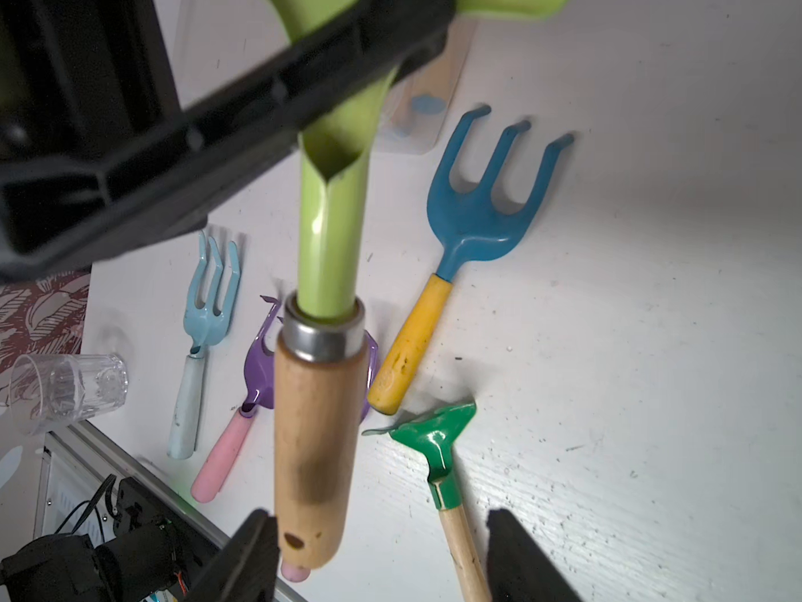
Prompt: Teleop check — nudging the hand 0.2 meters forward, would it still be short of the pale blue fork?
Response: Yes.

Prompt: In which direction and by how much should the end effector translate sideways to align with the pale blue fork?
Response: Left: 0.174 meters.

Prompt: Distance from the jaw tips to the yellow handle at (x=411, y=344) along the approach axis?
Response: About 0.170 meters.

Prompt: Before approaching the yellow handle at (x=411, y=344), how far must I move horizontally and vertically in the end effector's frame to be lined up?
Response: Right: 0.025 meters; down: 0.053 meters.

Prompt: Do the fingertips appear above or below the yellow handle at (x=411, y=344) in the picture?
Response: Below.

